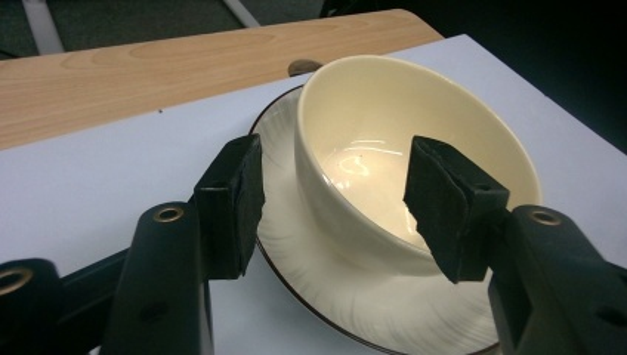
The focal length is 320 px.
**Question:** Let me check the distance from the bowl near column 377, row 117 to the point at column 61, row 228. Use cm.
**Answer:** 18.3

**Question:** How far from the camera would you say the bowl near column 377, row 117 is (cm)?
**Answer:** 20.7

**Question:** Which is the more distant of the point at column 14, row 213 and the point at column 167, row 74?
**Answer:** point at column 167, row 74

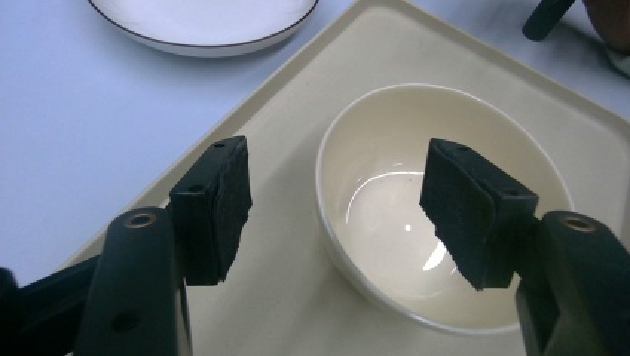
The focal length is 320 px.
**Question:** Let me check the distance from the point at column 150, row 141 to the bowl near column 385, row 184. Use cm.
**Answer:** 15.8

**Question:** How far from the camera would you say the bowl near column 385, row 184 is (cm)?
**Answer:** 21.8

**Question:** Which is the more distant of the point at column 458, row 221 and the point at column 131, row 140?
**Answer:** point at column 131, row 140

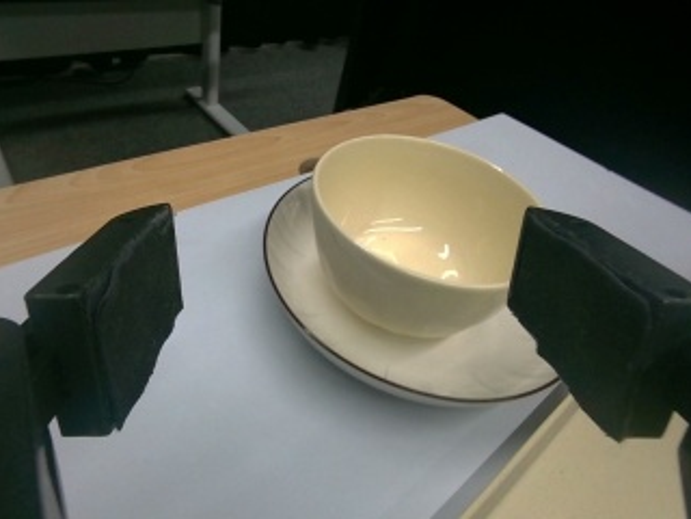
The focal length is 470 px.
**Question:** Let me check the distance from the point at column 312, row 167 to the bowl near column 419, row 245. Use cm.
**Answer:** 14.9

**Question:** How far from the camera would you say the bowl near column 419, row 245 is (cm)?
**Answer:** 29.9

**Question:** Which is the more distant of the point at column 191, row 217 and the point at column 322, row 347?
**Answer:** point at column 191, row 217

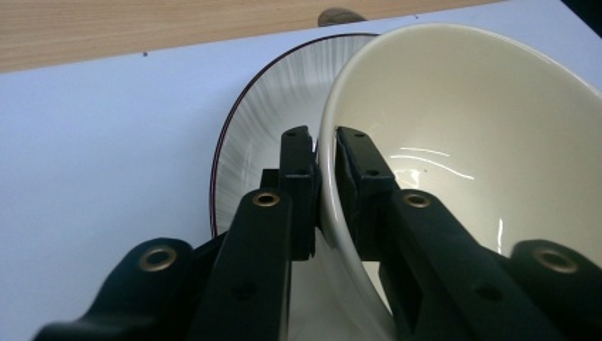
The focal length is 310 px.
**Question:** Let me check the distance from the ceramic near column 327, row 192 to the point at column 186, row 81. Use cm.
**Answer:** 11.5

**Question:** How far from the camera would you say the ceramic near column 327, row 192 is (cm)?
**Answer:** 8.5

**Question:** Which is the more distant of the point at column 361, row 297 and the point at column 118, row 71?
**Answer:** point at column 118, row 71

